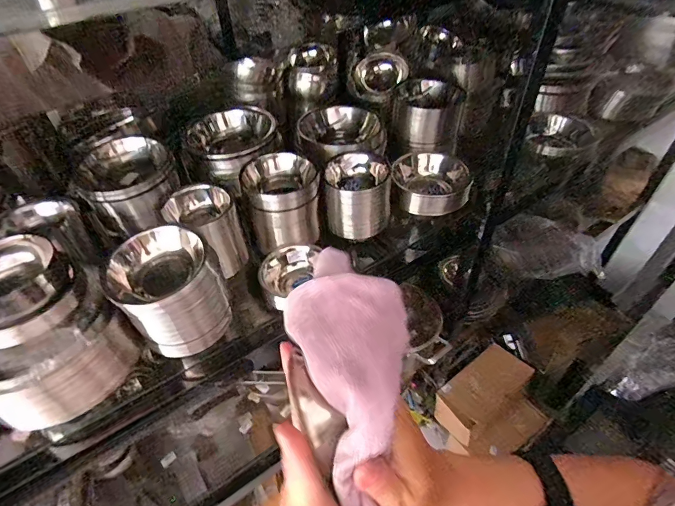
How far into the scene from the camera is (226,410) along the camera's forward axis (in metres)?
0.962

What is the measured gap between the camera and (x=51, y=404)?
1.645 ft

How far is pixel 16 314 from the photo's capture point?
17.65 inches

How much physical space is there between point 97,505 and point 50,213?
0.982 metres

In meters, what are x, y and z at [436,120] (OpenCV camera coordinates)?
(0.209, -0.282, 0.817)

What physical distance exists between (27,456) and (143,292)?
60.0cm

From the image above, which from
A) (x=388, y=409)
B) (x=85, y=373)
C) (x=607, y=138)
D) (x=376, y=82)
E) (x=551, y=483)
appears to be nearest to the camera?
(x=388, y=409)

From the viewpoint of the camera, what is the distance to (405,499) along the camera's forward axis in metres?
0.275

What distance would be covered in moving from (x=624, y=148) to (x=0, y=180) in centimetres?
173.2

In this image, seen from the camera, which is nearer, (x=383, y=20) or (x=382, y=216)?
(x=382, y=216)

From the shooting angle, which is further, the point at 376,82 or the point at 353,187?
the point at 376,82

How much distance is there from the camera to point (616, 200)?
1372 millimetres

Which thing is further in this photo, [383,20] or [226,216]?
[383,20]

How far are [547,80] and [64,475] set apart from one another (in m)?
1.414

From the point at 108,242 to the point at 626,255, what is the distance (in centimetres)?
161.4

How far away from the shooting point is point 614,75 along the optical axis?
1.127 m

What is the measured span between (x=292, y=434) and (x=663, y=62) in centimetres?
132.2

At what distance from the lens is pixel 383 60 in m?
0.935

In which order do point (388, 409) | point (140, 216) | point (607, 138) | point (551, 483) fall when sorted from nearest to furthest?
point (388, 409) → point (551, 483) → point (140, 216) → point (607, 138)

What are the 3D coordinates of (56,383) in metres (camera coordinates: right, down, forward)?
(-0.363, 0.168, 0.490)

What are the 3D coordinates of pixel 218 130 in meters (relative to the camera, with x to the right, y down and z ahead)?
(-0.230, -0.238, 0.740)

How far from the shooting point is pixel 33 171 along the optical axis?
79.3 cm

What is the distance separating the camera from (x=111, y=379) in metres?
0.562
